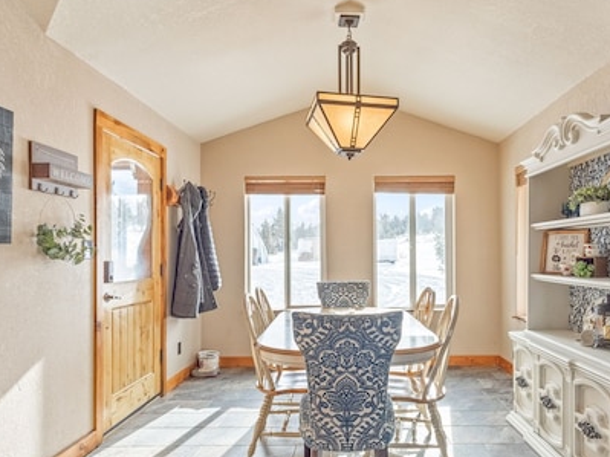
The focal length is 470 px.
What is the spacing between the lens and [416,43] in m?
3.48

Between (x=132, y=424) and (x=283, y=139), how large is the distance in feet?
10.2

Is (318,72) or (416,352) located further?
(318,72)

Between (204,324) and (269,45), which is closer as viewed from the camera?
(269,45)

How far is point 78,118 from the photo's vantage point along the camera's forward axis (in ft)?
10.0

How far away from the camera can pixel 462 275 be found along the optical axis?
16.3 feet

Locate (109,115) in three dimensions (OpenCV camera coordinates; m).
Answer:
(-1.31, -0.76, 3.40)

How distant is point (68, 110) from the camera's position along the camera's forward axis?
2.94 metres

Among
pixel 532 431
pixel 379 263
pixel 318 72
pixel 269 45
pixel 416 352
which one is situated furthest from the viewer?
pixel 379 263

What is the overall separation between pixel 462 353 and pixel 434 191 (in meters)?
1.77

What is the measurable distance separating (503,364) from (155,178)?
12.5ft

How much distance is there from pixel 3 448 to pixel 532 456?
2.79 m

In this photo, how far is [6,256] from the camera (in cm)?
239

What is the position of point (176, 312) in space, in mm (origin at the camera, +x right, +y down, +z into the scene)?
(-1127, 758, 4317)

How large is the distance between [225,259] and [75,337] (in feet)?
7.76

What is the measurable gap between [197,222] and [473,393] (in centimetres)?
295

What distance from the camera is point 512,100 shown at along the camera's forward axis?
3907mm

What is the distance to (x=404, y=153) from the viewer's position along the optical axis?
5087mm

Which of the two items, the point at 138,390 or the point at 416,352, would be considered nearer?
the point at 416,352

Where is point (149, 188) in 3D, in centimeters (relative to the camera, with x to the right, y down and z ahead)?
(-126, -32, 404)

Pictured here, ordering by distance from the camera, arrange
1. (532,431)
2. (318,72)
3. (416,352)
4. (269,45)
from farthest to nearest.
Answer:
(318,72) > (269,45) > (532,431) > (416,352)

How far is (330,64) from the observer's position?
405cm

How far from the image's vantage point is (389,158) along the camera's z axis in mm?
5099
